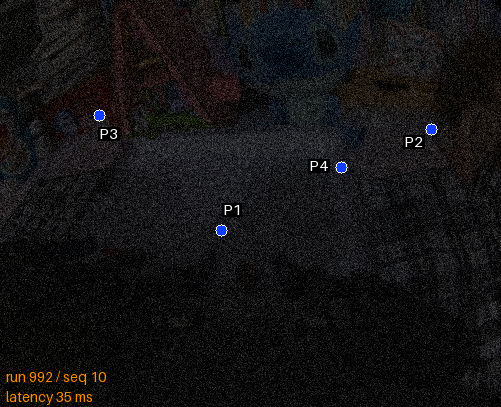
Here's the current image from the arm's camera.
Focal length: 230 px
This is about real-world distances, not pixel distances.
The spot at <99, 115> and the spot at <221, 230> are 15.3 in apart.
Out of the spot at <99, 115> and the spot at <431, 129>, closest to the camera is the spot at <431, 129>.
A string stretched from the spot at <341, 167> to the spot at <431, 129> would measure 9.0 in.
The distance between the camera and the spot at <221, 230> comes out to 8.6 in.
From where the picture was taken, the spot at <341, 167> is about 9.8 in away.
